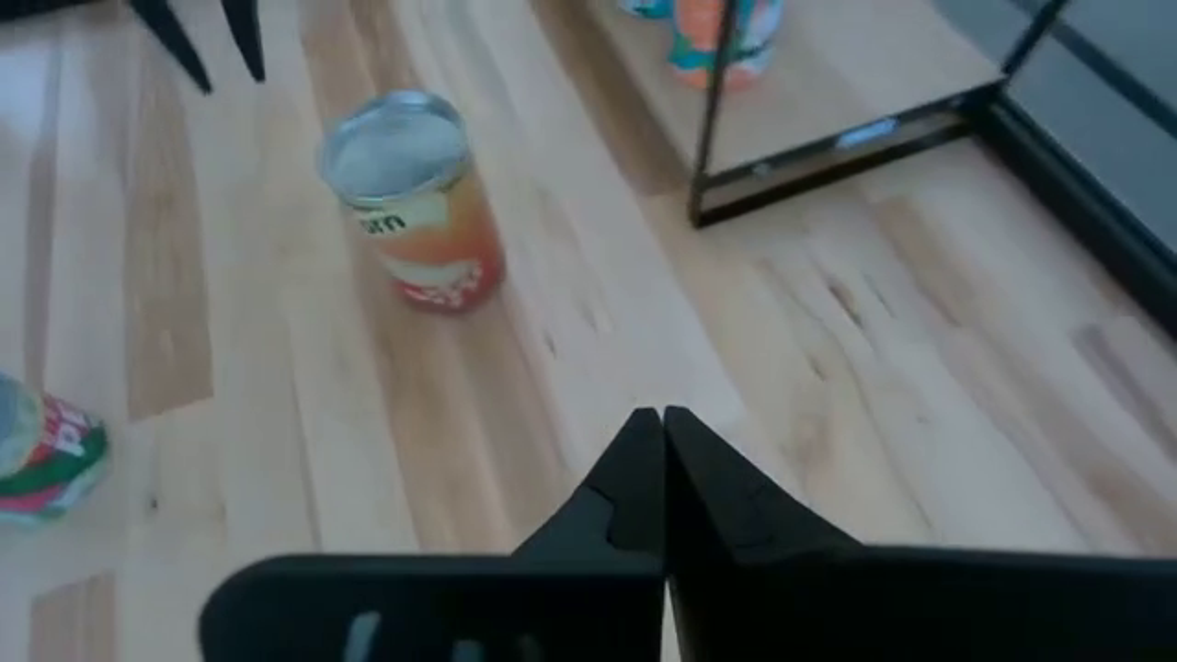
length estimate for the can @ [398, 173]	114 millimeters.
camera range to the can @ [398, 173]	271 millimeters.
breadth of the can @ [398, 173]	60 millimeters.
